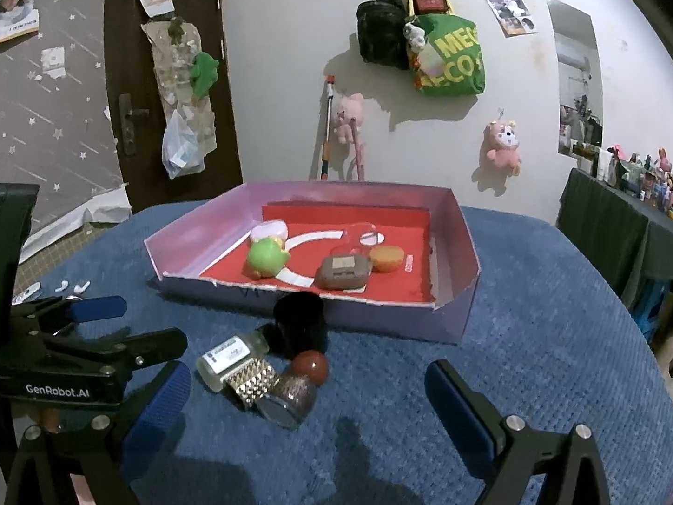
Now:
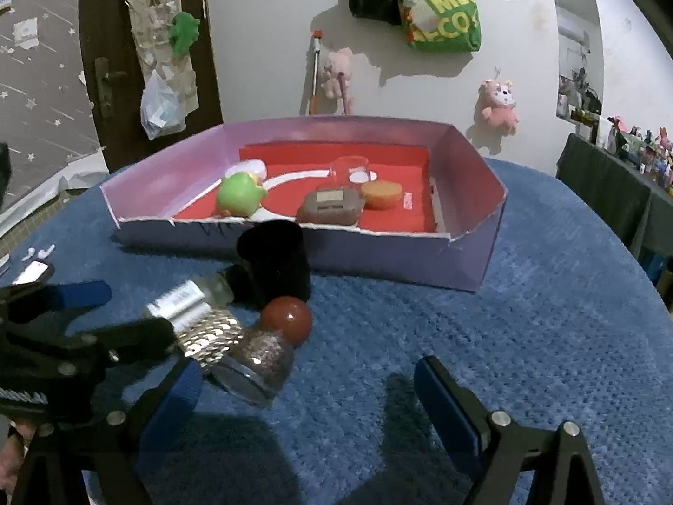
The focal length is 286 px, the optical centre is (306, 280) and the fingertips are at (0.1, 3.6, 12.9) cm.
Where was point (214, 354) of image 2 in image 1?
[256, 392]
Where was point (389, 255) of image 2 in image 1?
[388, 319]
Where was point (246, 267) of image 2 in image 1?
[279, 327]
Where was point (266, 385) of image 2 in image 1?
[298, 414]
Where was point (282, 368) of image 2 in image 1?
[308, 402]
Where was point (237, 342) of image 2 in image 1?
[276, 384]
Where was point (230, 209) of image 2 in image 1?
[259, 270]
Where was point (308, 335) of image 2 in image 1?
[326, 379]
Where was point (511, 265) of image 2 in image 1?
[492, 319]
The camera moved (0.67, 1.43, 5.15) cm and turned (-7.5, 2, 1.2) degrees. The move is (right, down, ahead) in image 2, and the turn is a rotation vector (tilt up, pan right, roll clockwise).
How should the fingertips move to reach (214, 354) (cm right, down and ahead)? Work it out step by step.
Same point in image 1: (256, 392)
Lens distortion: small
With the camera's turn undone = (256, 392) rotated by (7.5, -2, -1.2) degrees = (250, 352)
Parallax in x = 250 - 214 = 36 px
Pixels from centre = 250 - 306 = -56 px
Depth = (focal length * move right - pixels from centre * move ahead) / parallax = (286 * 0.67 - (-56) * 5.15) / 36 = (191.62 - (-288.4)) / 36 = 480.02 / 36 = 13.3 cm
Right of the camera: about -4.6 cm
Down from the camera: about 3.7 cm
Offset = (right, down, depth) - fingertips = (-4.6, 3.7, 13.3) - (0.1, 3.6, 12.9) = (-4.7, 0.1, 0.4) cm
Between the fingers? maybe
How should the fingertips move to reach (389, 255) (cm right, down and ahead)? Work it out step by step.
Same point in image 1: (388, 319)
Lens distortion: too large to triangulate
Depth: about 15.8 cm
Right of the camera = (x - centre x) * depth / focal length = (389 - 306) * 15.8 / 286 = 4.6 cm
Down from the camera = (y - centre y) * depth / focal length = (255 - 280) * 15.8 / 286 = -1.4 cm
Offset = (right, down, depth) - fingertips = (4.6, -1.4, 15.8) - (0.1, 3.6, 12.9) = (4.5, -5.0, 2.9) cm
Between the fingers? no
